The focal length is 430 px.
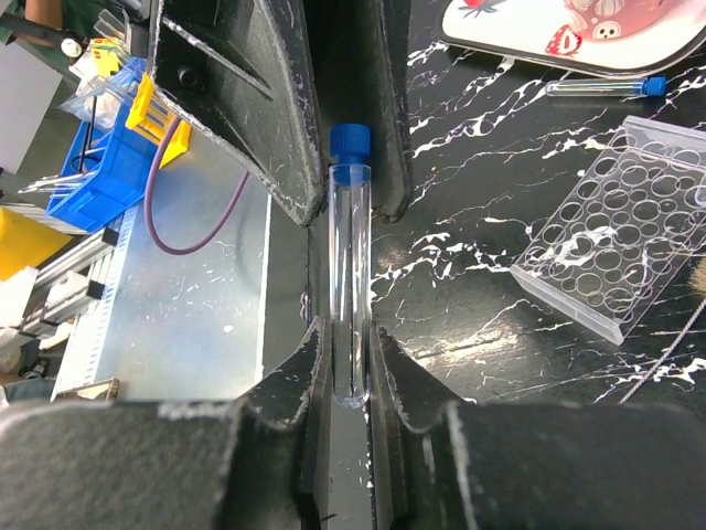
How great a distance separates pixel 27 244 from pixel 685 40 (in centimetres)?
188.8

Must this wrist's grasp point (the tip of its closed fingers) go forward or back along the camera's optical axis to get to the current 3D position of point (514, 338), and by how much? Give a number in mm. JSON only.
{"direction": "forward", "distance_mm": 158}

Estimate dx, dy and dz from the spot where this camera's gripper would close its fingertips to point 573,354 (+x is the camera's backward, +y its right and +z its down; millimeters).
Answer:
(-132, 143, 36)

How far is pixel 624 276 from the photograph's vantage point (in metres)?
0.280

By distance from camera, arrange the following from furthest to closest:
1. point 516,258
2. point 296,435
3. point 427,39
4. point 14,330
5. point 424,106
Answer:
point 14,330
point 427,39
point 424,106
point 516,258
point 296,435

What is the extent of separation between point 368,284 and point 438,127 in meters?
0.343

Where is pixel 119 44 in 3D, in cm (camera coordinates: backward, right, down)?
(-91.2, -50.8, -48.0)

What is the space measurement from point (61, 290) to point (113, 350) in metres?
0.261

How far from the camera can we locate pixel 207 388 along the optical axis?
18.42 inches

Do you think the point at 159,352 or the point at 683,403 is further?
the point at 159,352

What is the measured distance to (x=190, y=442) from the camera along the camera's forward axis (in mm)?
33

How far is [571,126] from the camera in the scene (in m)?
0.348

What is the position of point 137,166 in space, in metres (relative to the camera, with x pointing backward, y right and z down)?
(-0.780, -0.400, -0.188)

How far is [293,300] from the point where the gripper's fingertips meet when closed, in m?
0.303

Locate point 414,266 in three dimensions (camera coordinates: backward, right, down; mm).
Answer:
(-382, 50, -3)

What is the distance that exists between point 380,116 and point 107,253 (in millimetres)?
784

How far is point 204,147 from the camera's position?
2.339 feet

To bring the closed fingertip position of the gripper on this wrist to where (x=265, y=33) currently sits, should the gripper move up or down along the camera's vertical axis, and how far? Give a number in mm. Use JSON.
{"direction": "up", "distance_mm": 80}

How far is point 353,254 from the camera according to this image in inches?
5.11

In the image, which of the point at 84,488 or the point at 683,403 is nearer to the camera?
the point at 84,488

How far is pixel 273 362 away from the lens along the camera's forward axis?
1.398 feet

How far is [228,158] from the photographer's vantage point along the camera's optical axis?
649mm

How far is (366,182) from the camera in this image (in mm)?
131

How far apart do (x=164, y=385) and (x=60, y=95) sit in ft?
7.315

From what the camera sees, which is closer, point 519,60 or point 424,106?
point 519,60

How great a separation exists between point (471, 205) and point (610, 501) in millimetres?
360

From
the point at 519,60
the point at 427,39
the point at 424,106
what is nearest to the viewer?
the point at 519,60
